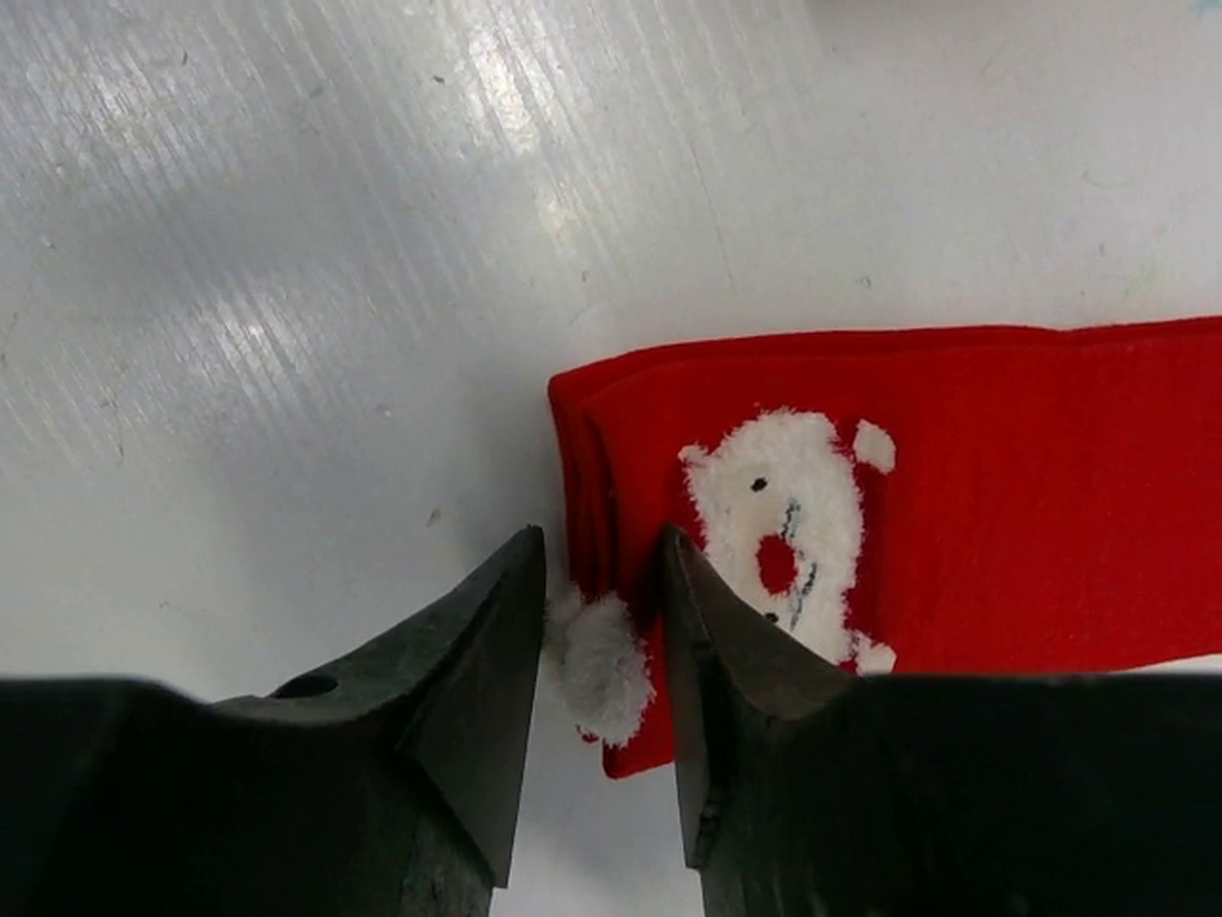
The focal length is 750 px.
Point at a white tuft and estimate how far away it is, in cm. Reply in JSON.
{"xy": [608, 660], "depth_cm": 14.5}
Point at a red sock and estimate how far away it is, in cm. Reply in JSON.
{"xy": [1032, 478], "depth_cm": 15.9}
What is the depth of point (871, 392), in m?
0.148
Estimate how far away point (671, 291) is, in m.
0.147
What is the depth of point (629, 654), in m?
0.146
